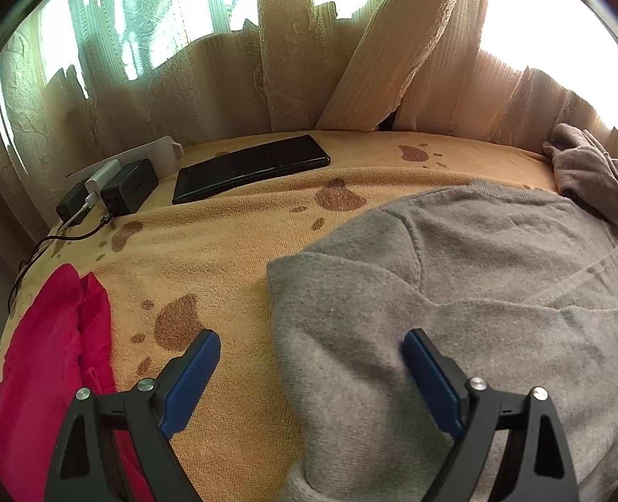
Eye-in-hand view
If you measured from the camera, would the black phone at pixel 250,174 or the surface at 253,459 be closer? surface at 253,459
Looking at this photo, what's the depth of the surface at 395,57, in mm? Number only. 183
the surface at 473,374 vs the surface at 347,52, which is further away surface at 347,52
What's the distance to the surface at 449,280 from the camera position, in mm? Number only. 130
